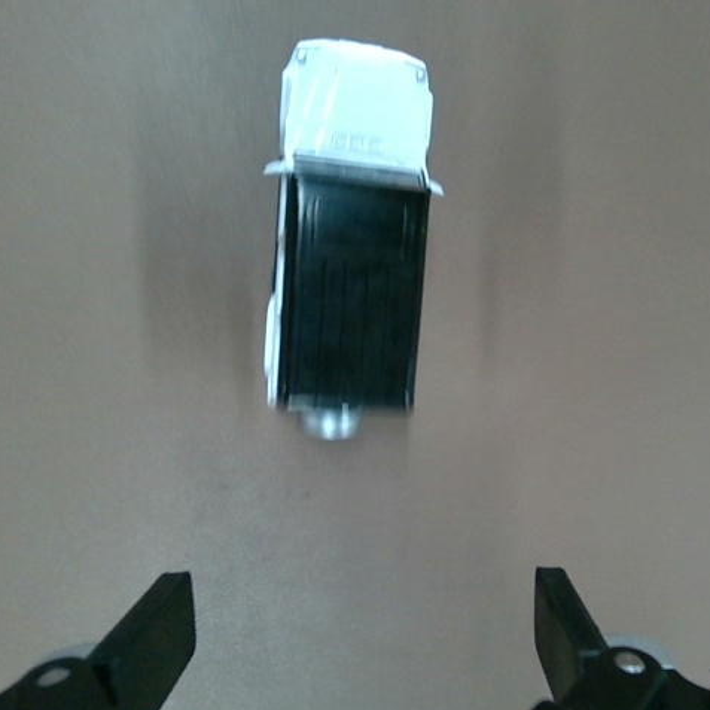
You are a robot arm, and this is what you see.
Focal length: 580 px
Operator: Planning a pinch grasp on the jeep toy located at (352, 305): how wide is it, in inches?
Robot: 1.7
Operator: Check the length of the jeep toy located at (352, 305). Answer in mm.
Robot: 133
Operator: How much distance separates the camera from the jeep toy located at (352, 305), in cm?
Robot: 17.0
